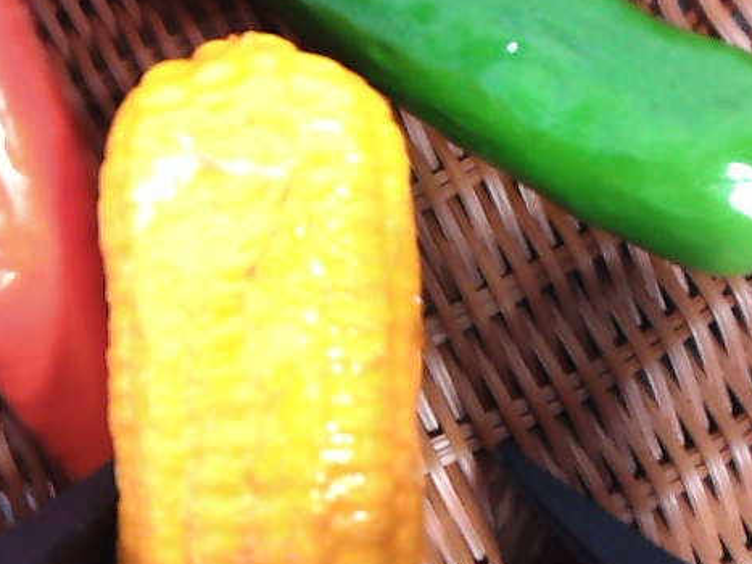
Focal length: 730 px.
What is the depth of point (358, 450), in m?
0.094
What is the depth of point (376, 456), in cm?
9.5
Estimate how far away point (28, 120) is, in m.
0.107
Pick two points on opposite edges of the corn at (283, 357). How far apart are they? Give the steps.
Physical span: about 4.4 cm
Endpoints: (109, 365), (423, 351)
Span in the image = sqrt((423 - 109)^2 + (365 - 351)^2) = 314 px
